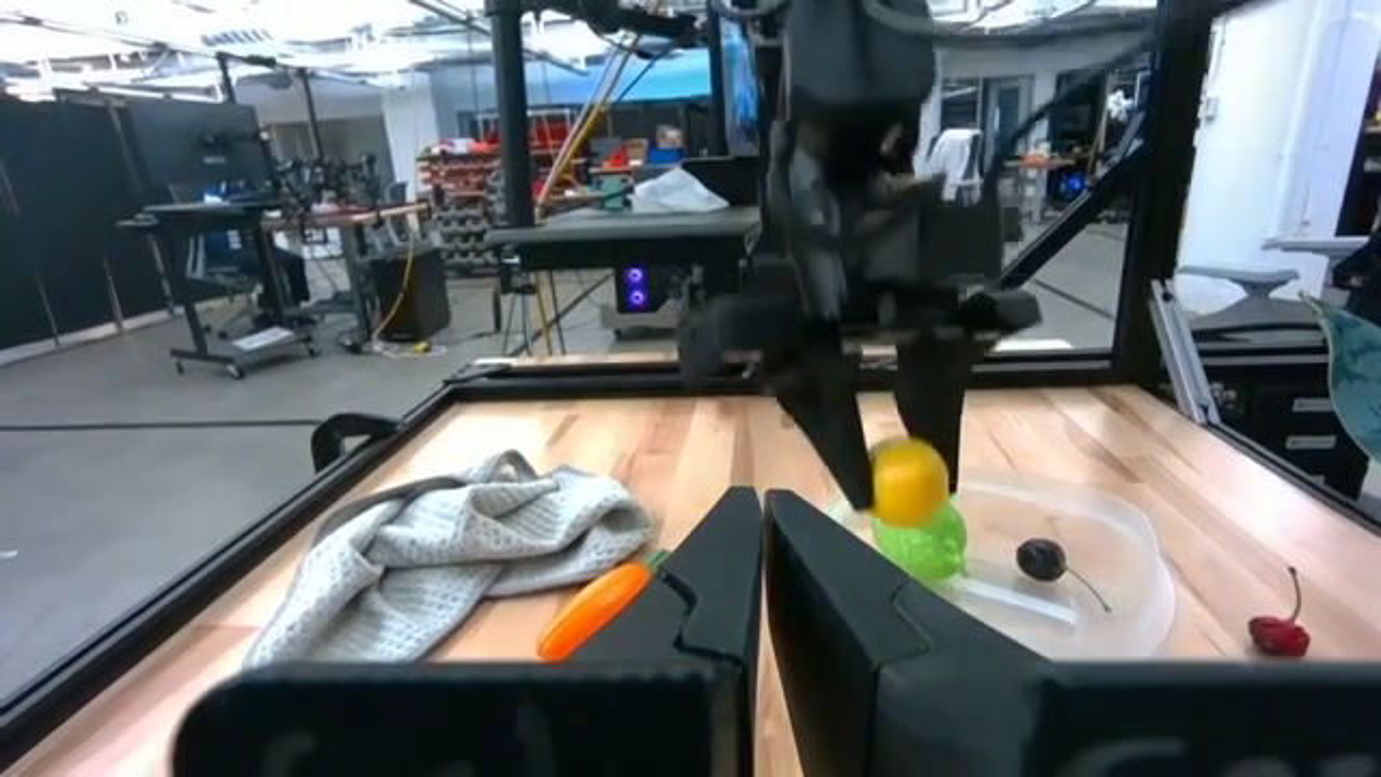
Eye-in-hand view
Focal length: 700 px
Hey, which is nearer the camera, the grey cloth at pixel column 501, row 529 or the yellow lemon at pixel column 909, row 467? the yellow lemon
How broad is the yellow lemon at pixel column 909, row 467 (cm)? 3.4 cm
